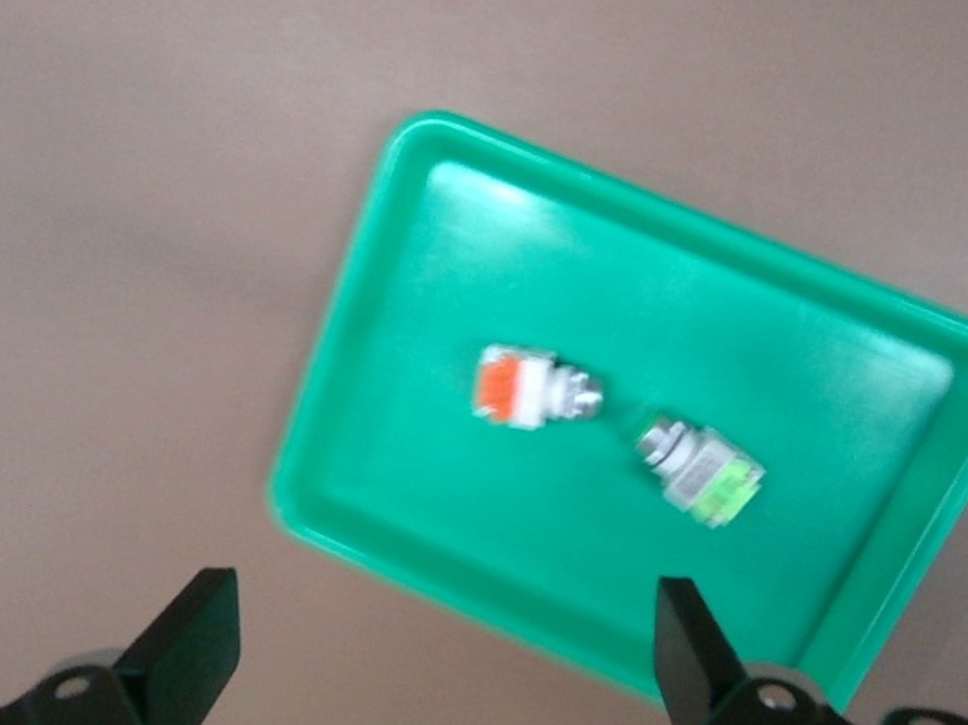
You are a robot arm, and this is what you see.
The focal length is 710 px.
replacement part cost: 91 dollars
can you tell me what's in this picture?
a shallow green tray on a plain brownish surface holds two small switch-like parts, one with an orange section and one with a light green section, with two black gripper fingers at the bottom edge.
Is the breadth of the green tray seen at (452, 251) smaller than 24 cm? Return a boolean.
False
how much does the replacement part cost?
91 dollars
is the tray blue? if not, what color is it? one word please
green
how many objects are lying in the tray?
there are two objects in the tray.
